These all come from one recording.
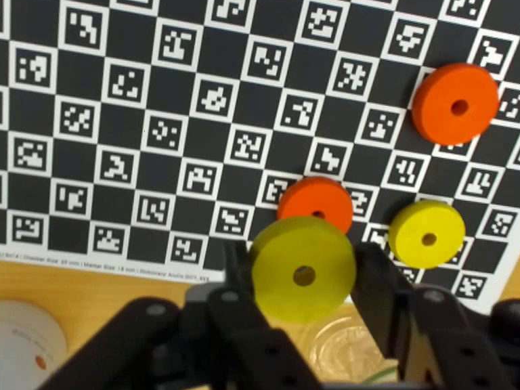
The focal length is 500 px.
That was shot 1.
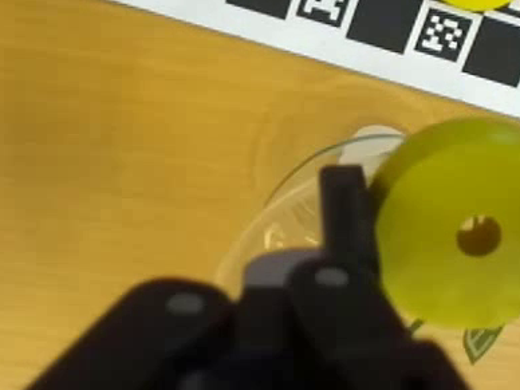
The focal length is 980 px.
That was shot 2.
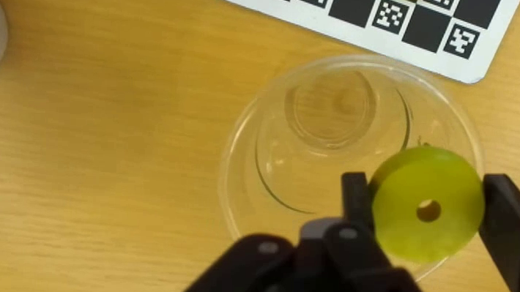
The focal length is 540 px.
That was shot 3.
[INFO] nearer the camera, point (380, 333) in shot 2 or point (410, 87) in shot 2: point (380, 333) in shot 2
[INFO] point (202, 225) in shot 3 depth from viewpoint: 31.9 cm
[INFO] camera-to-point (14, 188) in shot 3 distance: 31.7 cm
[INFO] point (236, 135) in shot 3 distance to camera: 29.9 cm
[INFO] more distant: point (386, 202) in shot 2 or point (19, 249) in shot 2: point (19, 249) in shot 2
